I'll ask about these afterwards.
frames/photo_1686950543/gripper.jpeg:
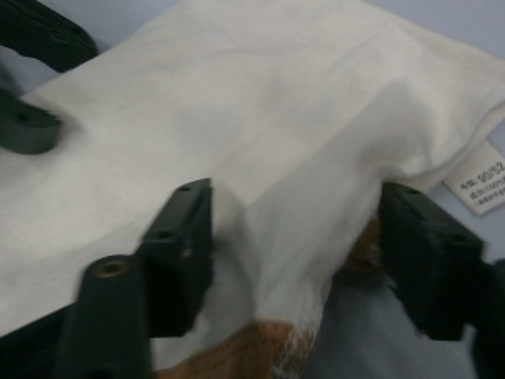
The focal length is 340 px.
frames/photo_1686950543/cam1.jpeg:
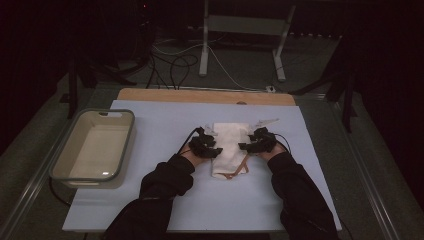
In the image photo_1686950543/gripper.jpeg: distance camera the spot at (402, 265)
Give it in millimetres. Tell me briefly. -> Around 77 mm.
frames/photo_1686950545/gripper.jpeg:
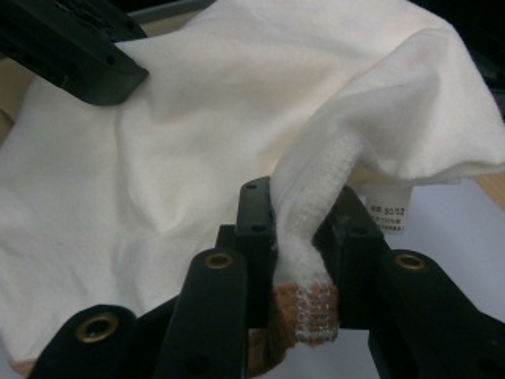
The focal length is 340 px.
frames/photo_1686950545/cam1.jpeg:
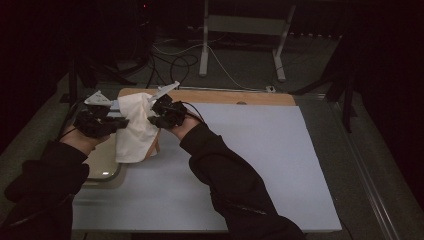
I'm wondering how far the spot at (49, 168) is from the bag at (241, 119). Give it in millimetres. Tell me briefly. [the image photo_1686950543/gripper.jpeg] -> I'd say 69 mm.
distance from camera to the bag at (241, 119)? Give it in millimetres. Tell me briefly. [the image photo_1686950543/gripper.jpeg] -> 118 mm, roughly.
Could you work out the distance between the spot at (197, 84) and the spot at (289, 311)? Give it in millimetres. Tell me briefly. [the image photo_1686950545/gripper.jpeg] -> Straight line: 74 mm.
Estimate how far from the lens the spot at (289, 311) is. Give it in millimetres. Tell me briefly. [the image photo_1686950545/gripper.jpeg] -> I'd estimate 76 mm.
